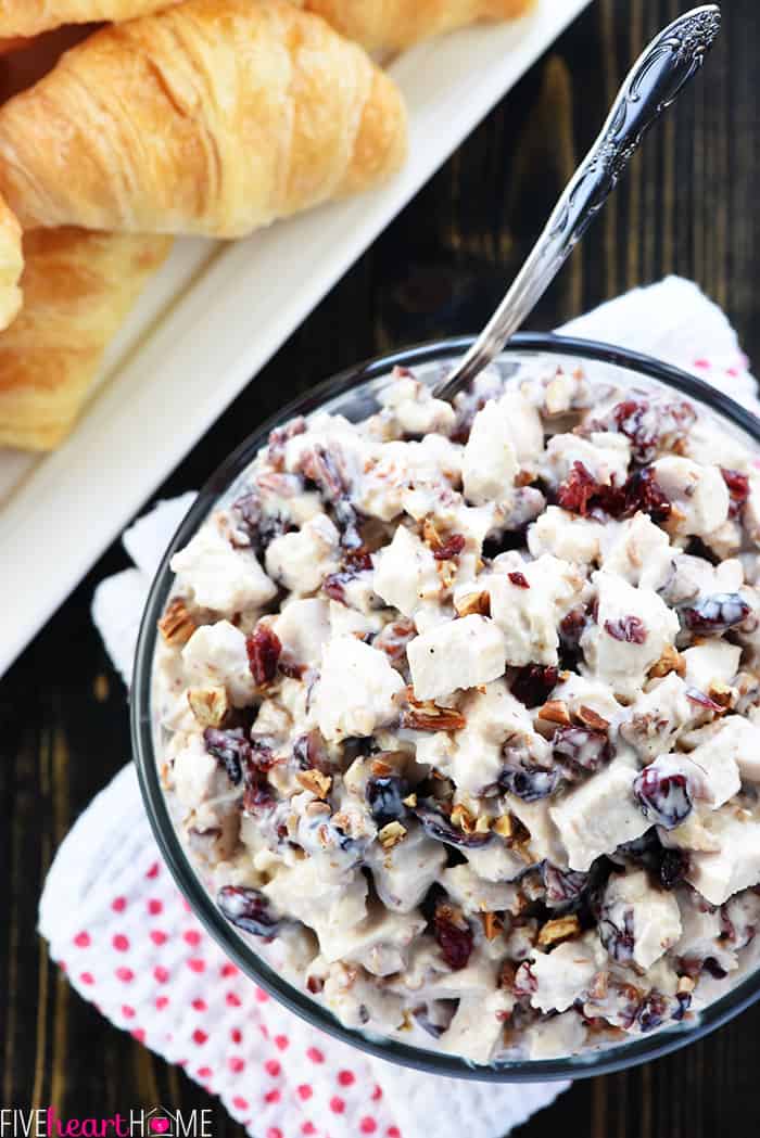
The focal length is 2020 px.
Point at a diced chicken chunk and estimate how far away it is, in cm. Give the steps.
Position in the image: (627, 634)
Opposite edges: (621, 694), (630, 585)
Size in pixels = √((630 − 621)² + (694 − 585)²) = 109 px
Real size ≈ 2.5 cm
Depth = focal length × real size / size in pixels = 2020 × 2.5 / 109 = 46.3 cm
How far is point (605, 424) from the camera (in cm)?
50.4
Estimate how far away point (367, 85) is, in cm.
60.5
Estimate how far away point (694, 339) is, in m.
0.628
